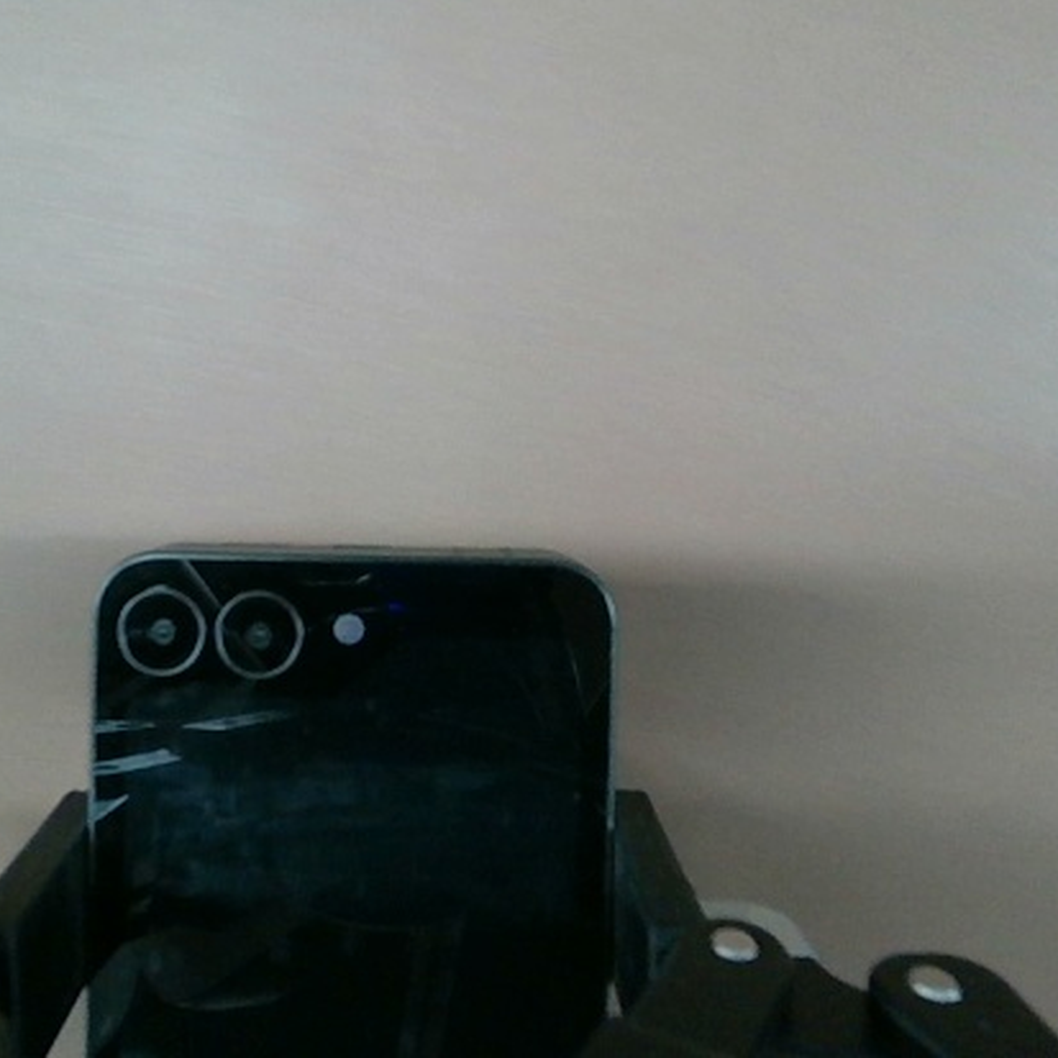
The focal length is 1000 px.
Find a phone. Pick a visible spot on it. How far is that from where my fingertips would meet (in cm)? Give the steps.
Where the fingertips would meet: at (355, 829), depth ≈ 16.4 cm
Phone: at (349, 744), depth ≈ 13.6 cm
Ahead = object depth − fingertip depth = 13.6 − 16.4 = -2.8 cm
Right of the fingertips ≈ 0.1 cm
Down from the fingertips ≈ -2.2 cm
Total distance = √(ahead² + right² + down²) = √((-2.8)² + 0.1² + (-2.2)²) = 3.6 cm
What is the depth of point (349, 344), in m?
0.188
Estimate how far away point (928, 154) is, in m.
0.189
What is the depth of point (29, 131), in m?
0.183
